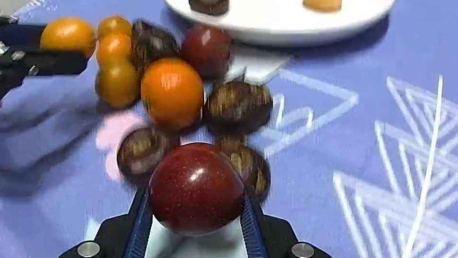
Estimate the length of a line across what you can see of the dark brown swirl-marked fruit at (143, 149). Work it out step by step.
Physical size: about 3.6 cm
Endpoints: (123, 175), (161, 129)
Size in pixels = sqrt((161 - 123)^2 + (175 - 129)^2) = 60 px
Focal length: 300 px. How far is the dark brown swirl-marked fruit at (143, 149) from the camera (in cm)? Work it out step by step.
Depth = focal length * physical size / size in pixels = 300 * 3.6 / 60 = 18.0 cm
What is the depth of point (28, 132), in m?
0.23
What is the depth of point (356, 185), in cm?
15.1
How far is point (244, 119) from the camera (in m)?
0.18
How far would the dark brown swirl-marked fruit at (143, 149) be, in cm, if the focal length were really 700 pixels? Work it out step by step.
Depth = focal length * physical size / size in pixels = 700 * 3.6 / 60 = 42.0 cm
